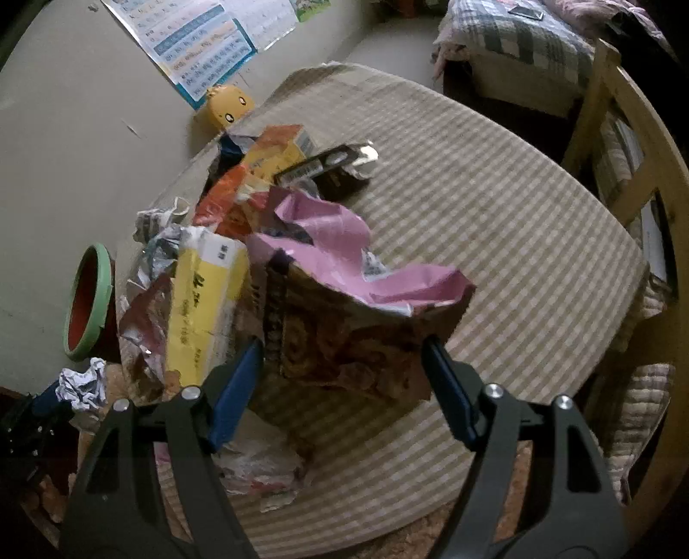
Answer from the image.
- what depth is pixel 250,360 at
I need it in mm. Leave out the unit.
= 98
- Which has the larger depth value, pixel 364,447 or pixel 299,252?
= pixel 364,447
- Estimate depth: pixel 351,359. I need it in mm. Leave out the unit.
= 121
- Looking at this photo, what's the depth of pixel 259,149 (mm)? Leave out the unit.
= 243
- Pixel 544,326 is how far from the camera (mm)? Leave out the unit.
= 137
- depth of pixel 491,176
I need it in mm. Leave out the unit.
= 191
